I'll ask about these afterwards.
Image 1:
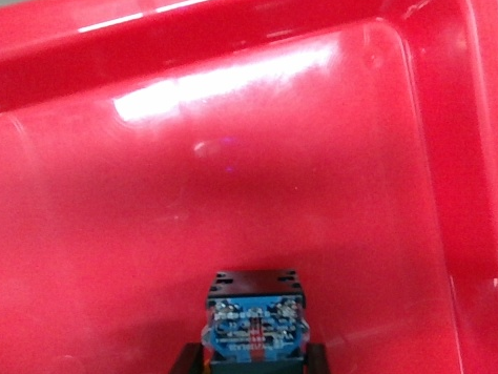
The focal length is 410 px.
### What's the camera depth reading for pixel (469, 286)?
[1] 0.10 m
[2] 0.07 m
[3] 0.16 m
[3]

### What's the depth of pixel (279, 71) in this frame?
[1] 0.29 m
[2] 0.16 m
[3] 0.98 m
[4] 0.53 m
[2]

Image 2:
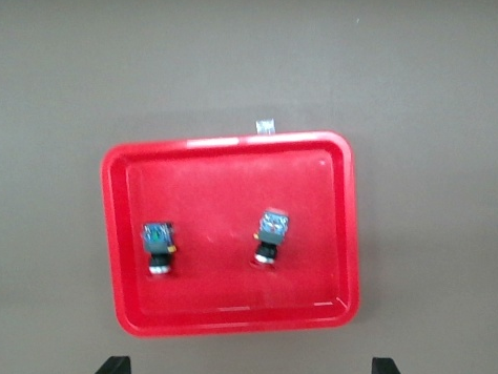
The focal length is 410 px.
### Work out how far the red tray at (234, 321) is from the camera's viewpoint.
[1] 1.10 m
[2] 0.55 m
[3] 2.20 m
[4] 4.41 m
[2]

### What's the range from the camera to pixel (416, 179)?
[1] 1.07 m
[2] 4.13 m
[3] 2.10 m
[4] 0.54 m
[4]

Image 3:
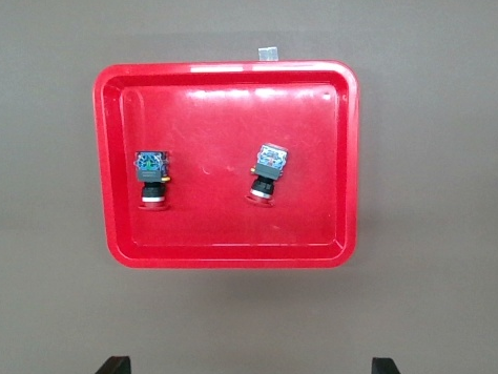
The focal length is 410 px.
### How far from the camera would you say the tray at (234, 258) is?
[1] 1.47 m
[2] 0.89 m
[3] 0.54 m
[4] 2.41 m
[3]

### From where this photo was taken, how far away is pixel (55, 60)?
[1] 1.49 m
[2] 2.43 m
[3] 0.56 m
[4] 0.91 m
[3]

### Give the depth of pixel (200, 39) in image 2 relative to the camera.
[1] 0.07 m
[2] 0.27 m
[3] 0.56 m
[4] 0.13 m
[3]

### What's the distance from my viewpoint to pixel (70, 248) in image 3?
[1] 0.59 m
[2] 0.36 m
[1]

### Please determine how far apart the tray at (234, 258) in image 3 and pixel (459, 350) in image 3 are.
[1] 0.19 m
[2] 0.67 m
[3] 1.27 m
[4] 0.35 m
[4]

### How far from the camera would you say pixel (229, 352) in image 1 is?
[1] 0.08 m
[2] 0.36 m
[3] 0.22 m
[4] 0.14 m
[4]

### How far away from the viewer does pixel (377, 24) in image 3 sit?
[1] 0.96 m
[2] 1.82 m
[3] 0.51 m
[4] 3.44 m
[3]

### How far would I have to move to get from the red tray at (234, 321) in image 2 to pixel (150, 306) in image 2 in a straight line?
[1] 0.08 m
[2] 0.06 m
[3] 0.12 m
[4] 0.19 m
[3]

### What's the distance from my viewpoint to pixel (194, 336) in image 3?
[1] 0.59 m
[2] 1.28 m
[1]

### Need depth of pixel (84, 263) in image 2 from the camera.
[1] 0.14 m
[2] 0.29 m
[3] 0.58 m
[3]

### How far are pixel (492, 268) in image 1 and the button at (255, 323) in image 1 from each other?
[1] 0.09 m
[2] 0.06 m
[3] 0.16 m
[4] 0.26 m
[1]

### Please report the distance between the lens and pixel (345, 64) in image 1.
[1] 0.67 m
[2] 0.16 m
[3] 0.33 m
[2]

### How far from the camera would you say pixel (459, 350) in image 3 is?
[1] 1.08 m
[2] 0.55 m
[2]

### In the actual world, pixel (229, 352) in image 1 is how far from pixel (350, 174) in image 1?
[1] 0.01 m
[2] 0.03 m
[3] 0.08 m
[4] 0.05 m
[3]

